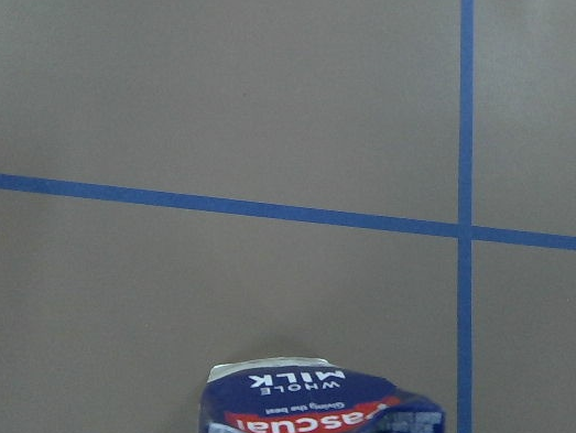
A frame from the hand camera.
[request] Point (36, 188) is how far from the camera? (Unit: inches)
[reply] It's 13.3 in away.
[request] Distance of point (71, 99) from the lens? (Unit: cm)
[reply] Depth: 35.4 cm.
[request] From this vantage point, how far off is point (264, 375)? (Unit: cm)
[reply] Close to 24.5 cm.
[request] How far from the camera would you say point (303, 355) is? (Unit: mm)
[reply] 330 mm or so.
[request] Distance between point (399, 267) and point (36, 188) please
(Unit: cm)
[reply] Roughly 24.7 cm.
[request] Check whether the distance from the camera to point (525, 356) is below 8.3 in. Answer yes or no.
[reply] No
